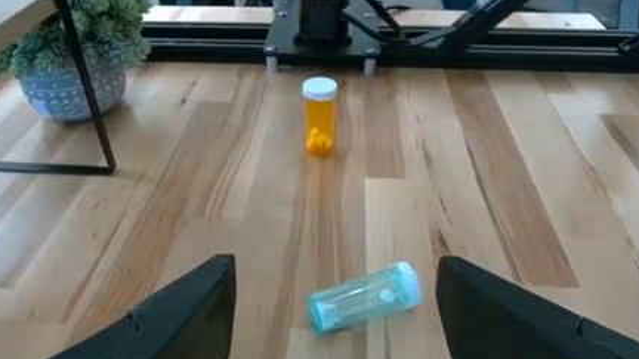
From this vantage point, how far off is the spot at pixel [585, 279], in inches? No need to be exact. I'd estimate 12 in.
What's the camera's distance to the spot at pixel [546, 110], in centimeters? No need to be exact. I'd say 47 cm.
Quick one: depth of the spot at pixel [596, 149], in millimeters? It's roughly 419 mm from the lens.
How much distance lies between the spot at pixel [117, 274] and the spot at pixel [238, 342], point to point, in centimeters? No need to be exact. About 10 cm.
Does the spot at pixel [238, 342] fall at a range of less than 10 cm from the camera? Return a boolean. False
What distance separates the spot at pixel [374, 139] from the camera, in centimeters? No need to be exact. It's 43 cm away.
